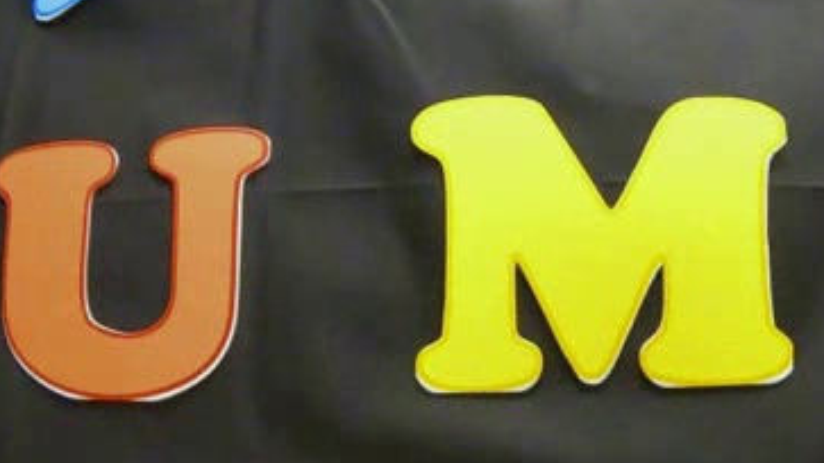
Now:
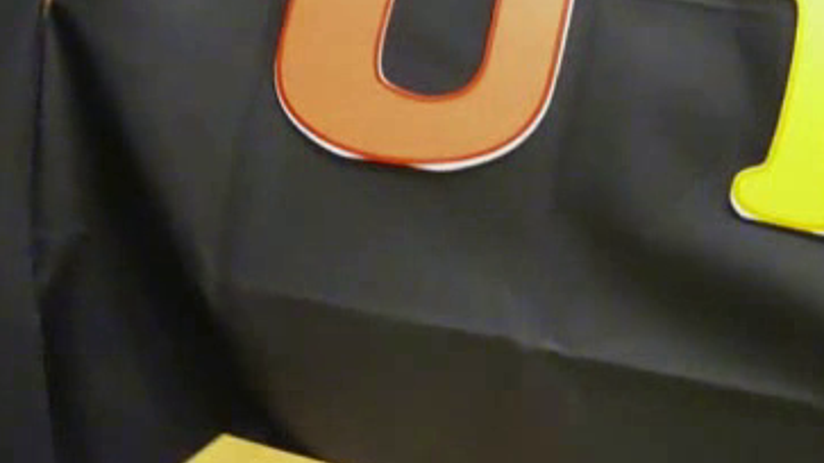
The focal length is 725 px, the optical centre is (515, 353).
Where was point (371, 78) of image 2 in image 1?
[81, 320]
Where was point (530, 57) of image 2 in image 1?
[211, 278]
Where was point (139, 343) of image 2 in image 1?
out of view
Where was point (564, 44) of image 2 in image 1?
[239, 258]
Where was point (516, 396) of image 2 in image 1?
out of view
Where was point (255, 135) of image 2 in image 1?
out of view
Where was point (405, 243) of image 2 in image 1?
out of view
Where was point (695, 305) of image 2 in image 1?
out of view
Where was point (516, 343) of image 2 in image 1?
out of view
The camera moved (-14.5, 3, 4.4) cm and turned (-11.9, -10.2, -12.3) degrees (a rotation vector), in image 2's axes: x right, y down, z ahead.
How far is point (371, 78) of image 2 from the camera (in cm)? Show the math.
Same point in image 1: (81, 320)
Lens distortion: too large to triangulate
Estimated depth ≈ 59.4 cm
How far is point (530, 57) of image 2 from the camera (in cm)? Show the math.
Same point in image 1: (211, 278)
Lens distortion: too large to triangulate
Estimated depth ≈ 57.5 cm
